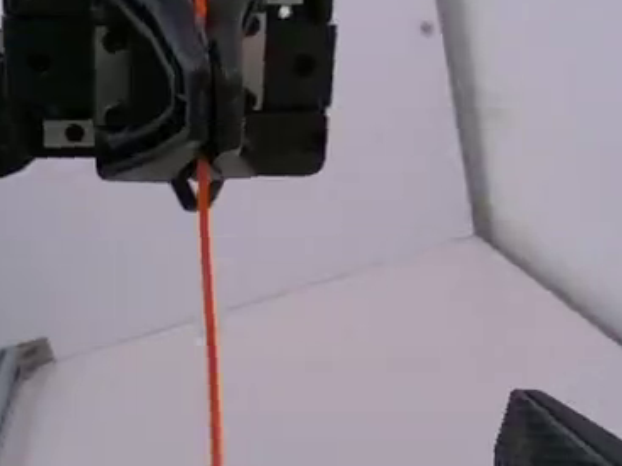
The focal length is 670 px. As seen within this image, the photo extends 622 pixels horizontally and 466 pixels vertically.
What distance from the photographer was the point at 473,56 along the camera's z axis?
870 millimetres

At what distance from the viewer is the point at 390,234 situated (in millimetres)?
946

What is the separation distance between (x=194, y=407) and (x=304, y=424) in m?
0.14

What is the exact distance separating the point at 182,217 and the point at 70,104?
673 mm

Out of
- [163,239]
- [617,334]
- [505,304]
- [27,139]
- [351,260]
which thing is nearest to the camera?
[27,139]

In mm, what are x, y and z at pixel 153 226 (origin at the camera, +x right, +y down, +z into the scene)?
(-207, -9, 857)

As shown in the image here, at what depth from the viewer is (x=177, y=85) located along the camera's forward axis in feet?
0.44

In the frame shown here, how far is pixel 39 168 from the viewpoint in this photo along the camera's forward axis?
795mm

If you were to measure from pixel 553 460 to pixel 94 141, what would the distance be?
161mm

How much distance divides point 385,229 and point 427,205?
67mm

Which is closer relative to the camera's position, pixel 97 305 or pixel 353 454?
pixel 353 454

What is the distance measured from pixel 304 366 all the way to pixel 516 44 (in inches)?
17.10

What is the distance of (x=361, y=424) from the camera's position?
67.1 cm

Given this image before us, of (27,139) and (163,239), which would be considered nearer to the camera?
(27,139)

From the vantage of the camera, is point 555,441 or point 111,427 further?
point 111,427

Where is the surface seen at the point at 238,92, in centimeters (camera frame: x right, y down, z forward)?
(-1.5, -2.8, 13.1)

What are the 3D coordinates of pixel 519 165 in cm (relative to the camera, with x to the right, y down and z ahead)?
(25.0, -8.4, 84.0)

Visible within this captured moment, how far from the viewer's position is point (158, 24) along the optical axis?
14.1cm

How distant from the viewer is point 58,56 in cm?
19.1

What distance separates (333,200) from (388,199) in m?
0.08

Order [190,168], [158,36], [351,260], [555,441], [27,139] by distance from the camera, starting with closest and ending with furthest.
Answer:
1. [555,441]
2. [158,36]
3. [190,168]
4. [27,139]
5. [351,260]

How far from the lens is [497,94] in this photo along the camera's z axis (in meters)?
0.84

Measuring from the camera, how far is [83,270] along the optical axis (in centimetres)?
85.5
